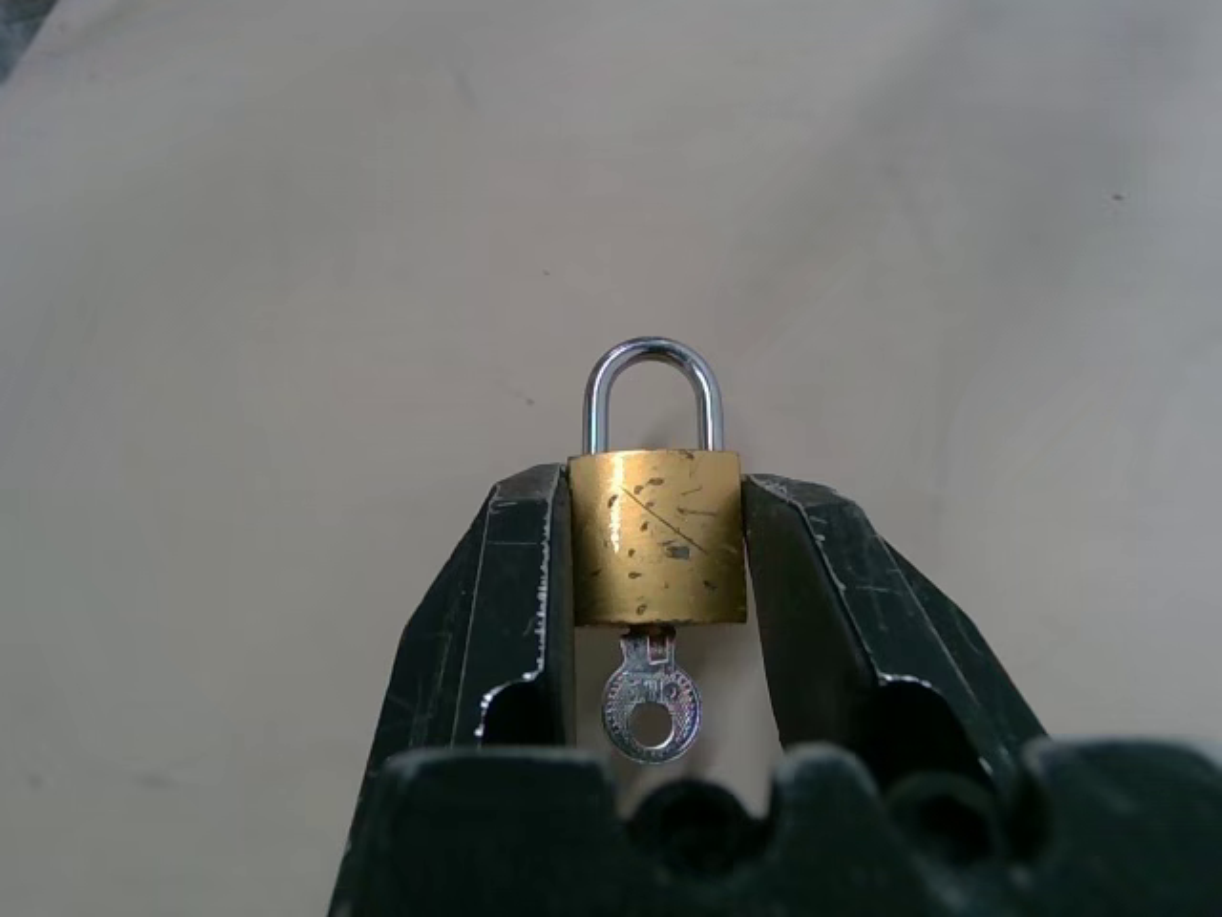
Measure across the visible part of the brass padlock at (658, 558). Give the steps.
Real size ≈ 5.8 cm
Opposite edges: (649, 338), (667, 760)
Apparent size = √((667 - 649)² + (760 - 338)²) = 422 px
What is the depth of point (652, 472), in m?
0.096
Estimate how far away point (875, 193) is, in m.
0.139
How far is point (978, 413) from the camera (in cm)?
12.2
